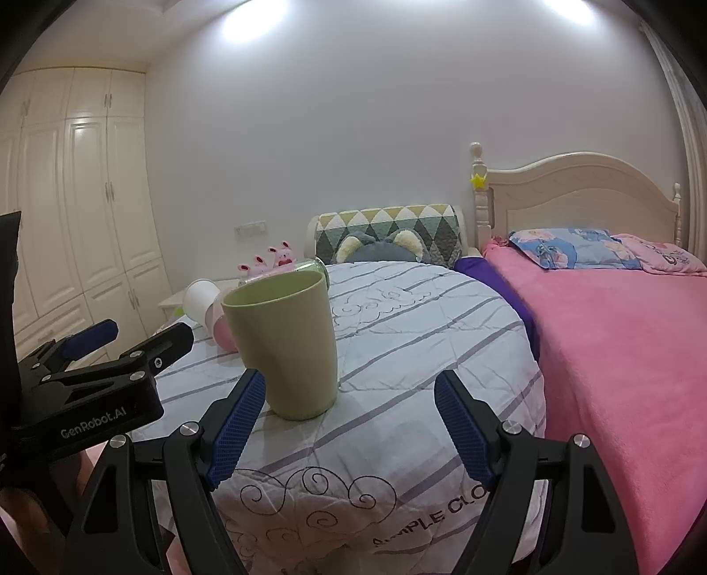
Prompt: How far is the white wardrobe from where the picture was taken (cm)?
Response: 137.7 centimeters from the camera.

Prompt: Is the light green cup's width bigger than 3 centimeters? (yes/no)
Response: Yes.

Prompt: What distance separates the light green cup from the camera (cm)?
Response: Looks like 16.4 centimeters.

